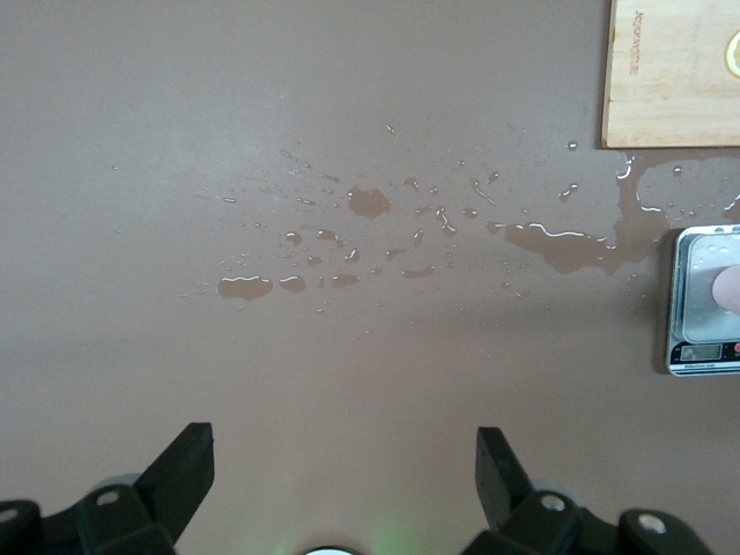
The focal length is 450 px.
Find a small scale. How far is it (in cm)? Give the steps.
Pixel: (702, 318)
Endpoints: (703, 227), (703, 375)
Span in the image = 375 - 227 = 148 px
Real span: about 20.3 cm
Depth = focal length * real span / span in the image = 450 * 20.3 / 148 = 61.7 cm
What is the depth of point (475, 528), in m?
0.672
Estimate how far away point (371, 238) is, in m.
0.586
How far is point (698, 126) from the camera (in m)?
0.549
